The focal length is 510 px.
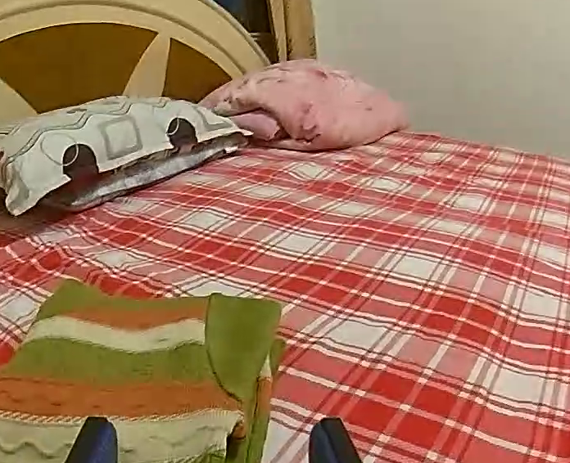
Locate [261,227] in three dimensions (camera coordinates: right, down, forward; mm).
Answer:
(-34, -7, 732)

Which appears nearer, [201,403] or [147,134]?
[201,403]

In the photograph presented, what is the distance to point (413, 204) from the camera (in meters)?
0.843

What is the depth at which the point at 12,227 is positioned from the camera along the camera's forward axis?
2.516 feet

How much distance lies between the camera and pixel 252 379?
0.327m

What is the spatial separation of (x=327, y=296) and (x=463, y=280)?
0.172 meters

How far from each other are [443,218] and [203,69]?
39.05 inches

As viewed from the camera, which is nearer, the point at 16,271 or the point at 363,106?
the point at 16,271

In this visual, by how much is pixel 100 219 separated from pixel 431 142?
96.4 cm

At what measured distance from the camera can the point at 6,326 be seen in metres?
0.471

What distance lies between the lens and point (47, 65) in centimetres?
106.0

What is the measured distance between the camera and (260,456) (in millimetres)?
290

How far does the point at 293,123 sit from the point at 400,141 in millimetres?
327

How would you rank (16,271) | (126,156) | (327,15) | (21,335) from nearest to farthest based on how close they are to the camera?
(21,335), (16,271), (126,156), (327,15)

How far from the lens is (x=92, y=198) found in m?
0.853

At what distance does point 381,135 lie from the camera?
1343 millimetres

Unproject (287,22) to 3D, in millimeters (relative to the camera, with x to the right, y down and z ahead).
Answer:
(29, -786, 1770)

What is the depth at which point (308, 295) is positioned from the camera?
53.3cm

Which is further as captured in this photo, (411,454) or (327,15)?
(327,15)

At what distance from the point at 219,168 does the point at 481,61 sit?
1052 mm

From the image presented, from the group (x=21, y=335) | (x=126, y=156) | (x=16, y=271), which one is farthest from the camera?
(x=126, y=156)

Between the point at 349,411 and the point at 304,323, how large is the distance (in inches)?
5.19

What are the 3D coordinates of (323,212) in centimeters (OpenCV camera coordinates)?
(6.0, -3.1, 78.7)
